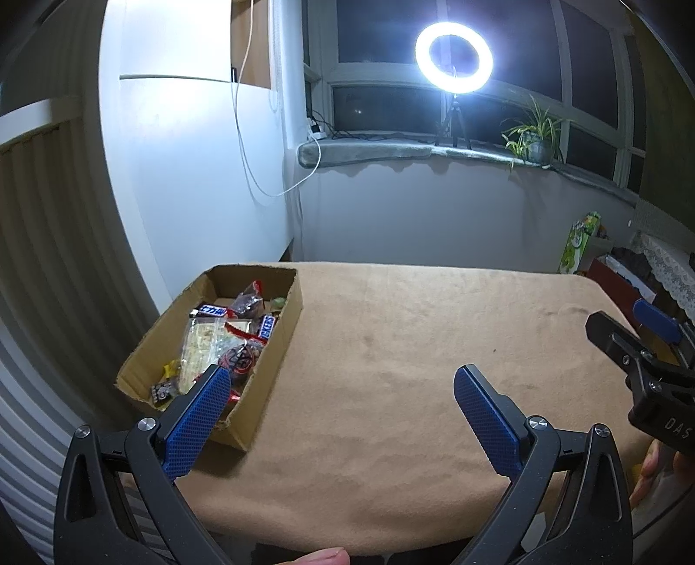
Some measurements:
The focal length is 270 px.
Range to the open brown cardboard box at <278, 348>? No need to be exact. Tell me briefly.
About 30 centimetres.
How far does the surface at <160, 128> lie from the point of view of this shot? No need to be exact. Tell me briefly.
Close to 26 centimetres.
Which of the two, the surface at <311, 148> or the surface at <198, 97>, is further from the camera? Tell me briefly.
The surface at <311, 148>, by depth.
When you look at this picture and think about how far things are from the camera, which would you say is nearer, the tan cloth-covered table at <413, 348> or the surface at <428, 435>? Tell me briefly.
the surface at <428, 435>
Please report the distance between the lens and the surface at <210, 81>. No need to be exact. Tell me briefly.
About 33 centimetres.
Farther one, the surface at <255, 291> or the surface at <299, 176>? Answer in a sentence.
The surface at <299, 176> is deeper.
